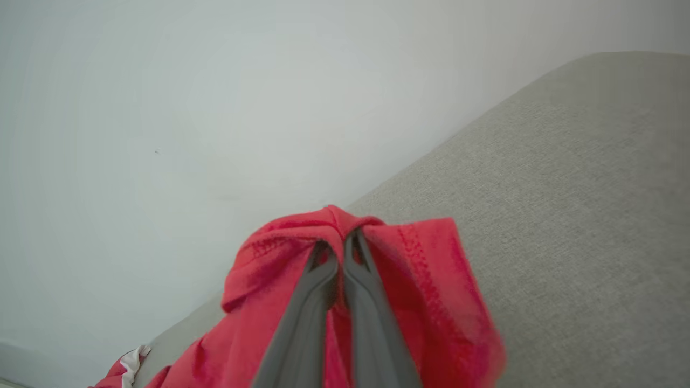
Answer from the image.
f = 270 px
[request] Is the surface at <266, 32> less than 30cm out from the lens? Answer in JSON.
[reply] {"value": false}
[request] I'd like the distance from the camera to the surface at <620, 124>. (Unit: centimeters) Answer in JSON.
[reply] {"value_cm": 20.0}
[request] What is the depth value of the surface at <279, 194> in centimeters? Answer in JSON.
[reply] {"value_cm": 57.7}
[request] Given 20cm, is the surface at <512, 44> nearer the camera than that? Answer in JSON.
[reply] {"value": false}
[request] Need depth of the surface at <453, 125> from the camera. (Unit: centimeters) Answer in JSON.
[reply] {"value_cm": 51.0}
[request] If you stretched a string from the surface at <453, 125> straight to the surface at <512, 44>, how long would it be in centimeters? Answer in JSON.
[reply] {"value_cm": 15.5}
